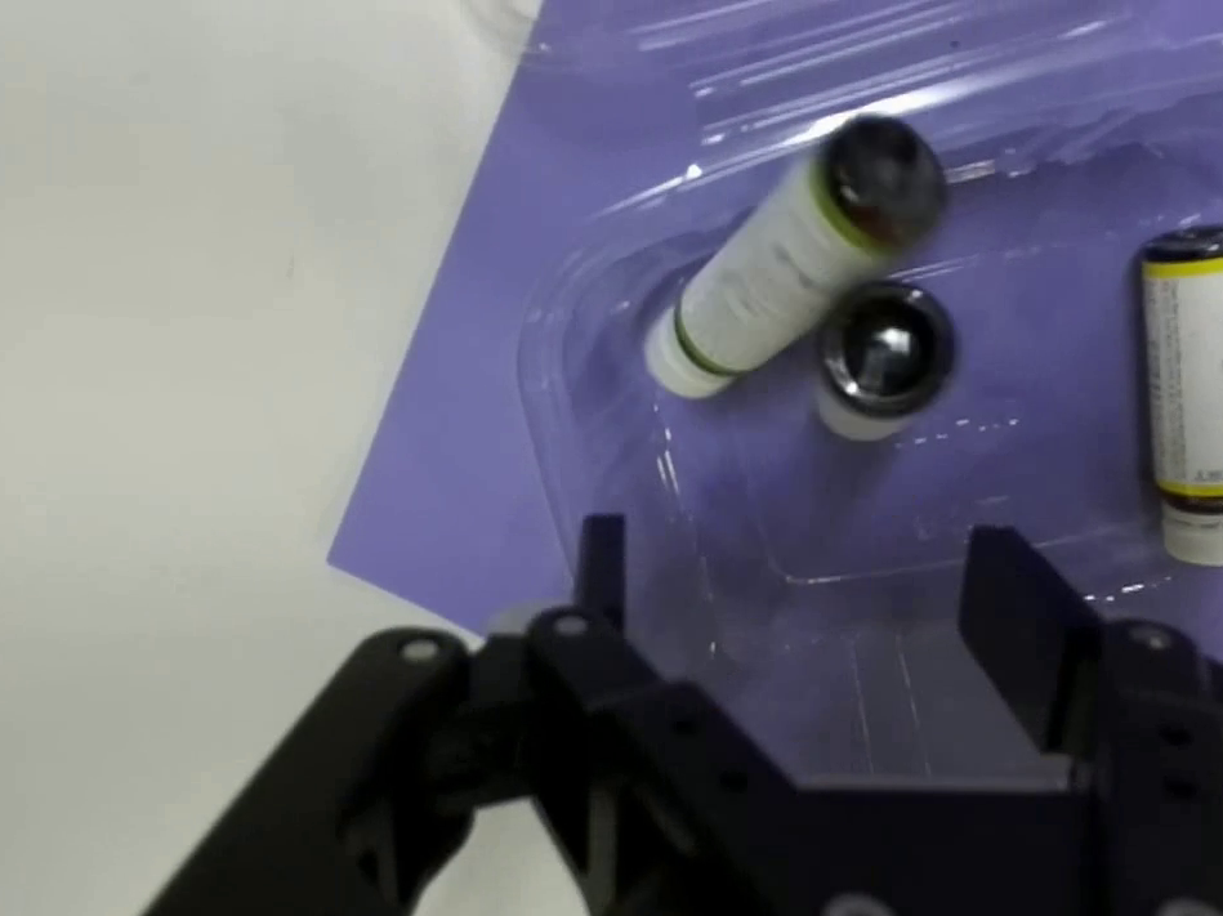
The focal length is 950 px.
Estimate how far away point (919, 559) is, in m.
0.261
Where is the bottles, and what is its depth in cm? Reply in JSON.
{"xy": [1210, 375], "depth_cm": 21.2}
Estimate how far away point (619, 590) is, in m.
0.136
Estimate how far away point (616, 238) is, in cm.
24.6
